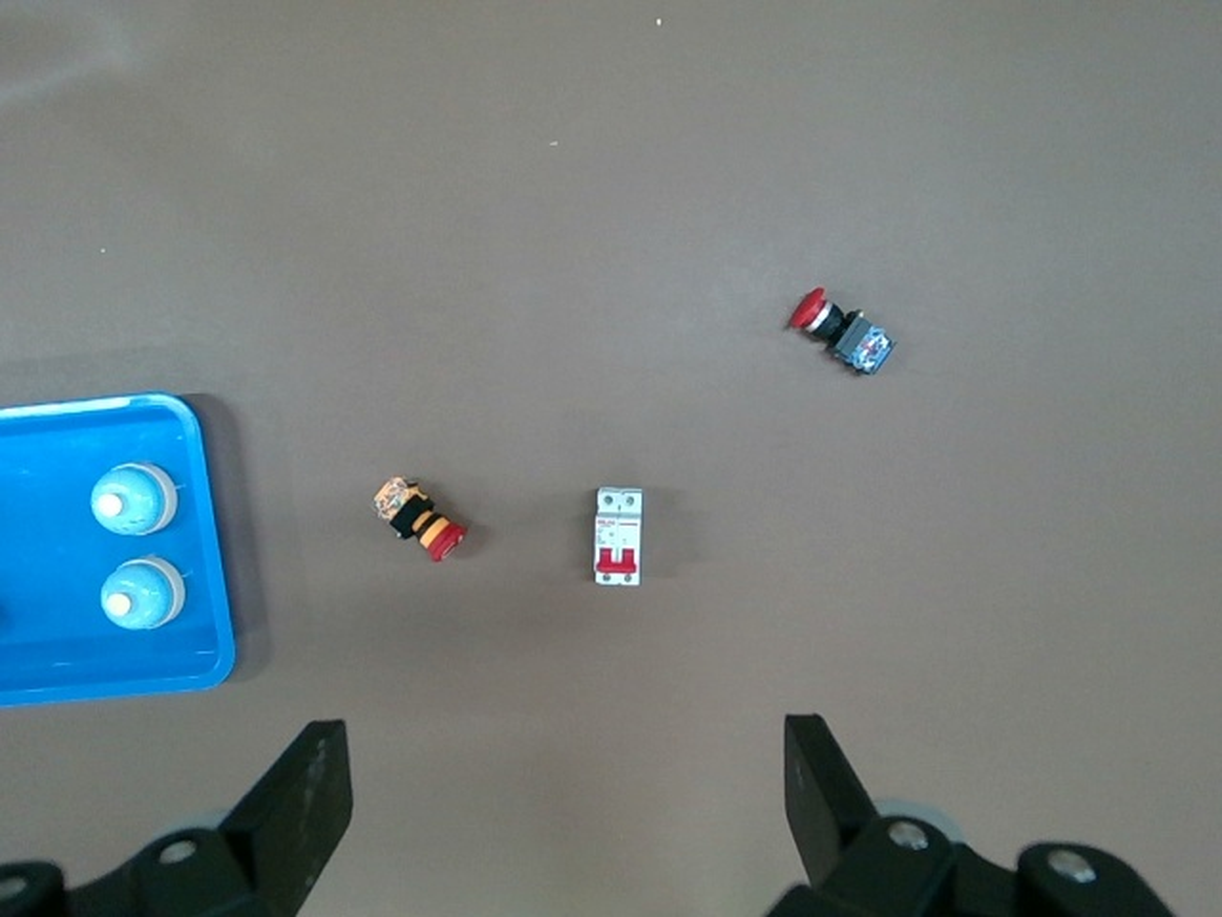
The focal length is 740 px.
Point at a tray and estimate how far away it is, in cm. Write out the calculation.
Position in the image: (62, 650)
Edges: (94, 400), (119, 697)
Apparent size = sqrt((119 - 94)^2 + (697 - 400)^2) = 298 px
Real size ≈ 26.4 cm
Distance from the camera = focal length * real size / apparent size = 740 * 26.4 / 298 = 65.6 cm
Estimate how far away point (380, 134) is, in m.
0.612
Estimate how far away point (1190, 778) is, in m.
0.638
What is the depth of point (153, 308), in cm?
63.8
